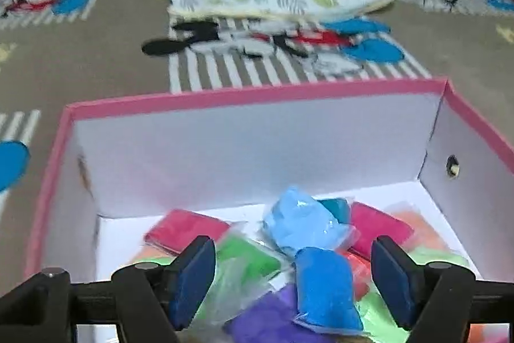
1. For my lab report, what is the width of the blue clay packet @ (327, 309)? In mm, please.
33 millimetres
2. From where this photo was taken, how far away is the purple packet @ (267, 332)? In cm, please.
21.6 centimetres
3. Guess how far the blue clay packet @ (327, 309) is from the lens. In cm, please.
22.7 centimetres
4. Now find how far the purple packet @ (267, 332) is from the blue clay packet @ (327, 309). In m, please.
0.036 metres
